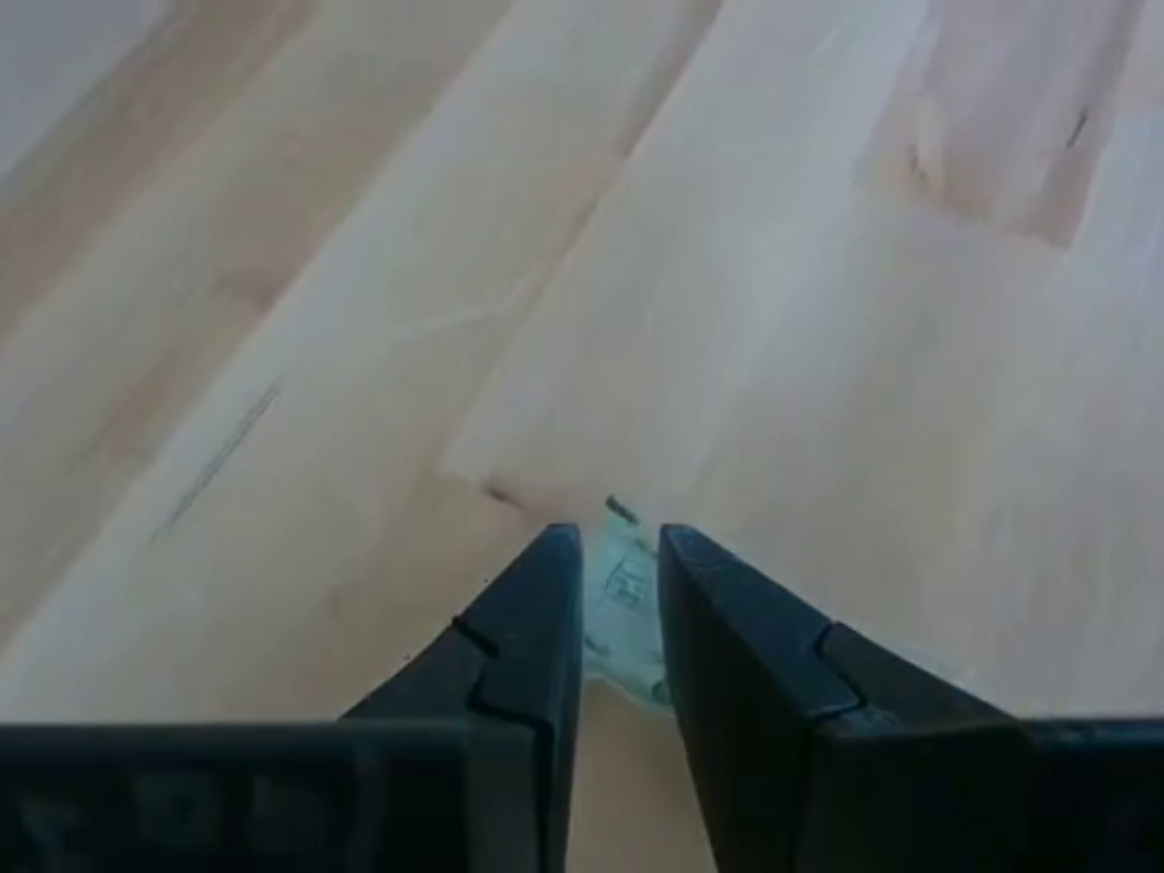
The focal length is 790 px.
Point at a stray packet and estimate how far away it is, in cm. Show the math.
Position in the image: (622, 614)
Opposite edges: (609, 498), (629, 696)
Apparent size = √((629 - 609)² + (696 - 498)²) = 199 px
True size ≈ 3.2 cm
Depth = focal length × true size / apparent size = 790 × 3.2 / 199 = 12.7 cm
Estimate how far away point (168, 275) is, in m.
0.158
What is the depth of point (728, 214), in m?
0.158
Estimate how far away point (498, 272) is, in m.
0.155
